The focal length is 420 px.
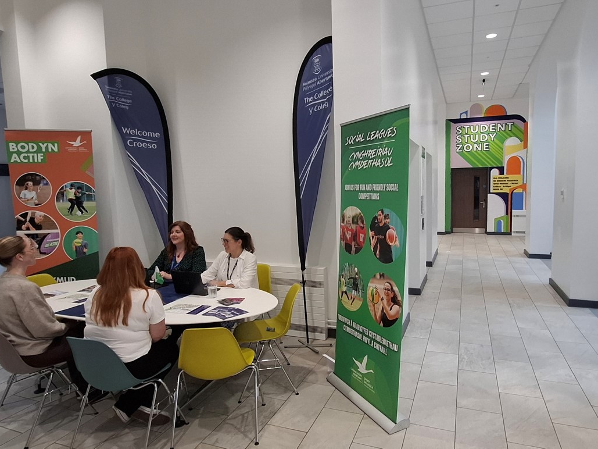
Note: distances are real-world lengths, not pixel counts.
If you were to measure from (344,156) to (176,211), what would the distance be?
106 inches

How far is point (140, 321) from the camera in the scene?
2631 mm

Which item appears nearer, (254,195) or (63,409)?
(63,409)

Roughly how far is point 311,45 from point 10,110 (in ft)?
13.5

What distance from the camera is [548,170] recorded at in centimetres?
852

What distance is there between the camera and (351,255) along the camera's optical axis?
3.16 metres

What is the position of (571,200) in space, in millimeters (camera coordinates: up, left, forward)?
(307, -3483, 5142)

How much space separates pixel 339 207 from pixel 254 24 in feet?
7.80

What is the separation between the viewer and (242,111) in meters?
4.73

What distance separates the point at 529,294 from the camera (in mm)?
5956

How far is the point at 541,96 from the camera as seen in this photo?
814cm

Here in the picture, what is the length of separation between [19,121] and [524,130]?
12.3 metres

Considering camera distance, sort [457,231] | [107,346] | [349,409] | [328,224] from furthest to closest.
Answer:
1. [457,231]
2. [328,224]
3. [349,409]
4. [107,346]

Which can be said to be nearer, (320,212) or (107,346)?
(107,346)

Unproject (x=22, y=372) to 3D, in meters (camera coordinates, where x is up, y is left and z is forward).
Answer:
(-1.00, 1.85, 2.91)

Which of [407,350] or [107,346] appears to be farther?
[407,350]

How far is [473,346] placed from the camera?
163 inches

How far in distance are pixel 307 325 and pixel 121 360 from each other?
2141 mm

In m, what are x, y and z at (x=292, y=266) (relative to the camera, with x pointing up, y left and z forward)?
(-0.46, 0.06, 4.64)

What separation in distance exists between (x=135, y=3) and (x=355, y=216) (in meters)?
3.90

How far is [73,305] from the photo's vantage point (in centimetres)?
341

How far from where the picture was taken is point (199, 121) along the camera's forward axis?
4.96m

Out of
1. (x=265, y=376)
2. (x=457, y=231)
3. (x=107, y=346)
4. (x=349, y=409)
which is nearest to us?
(x=107, y=346)
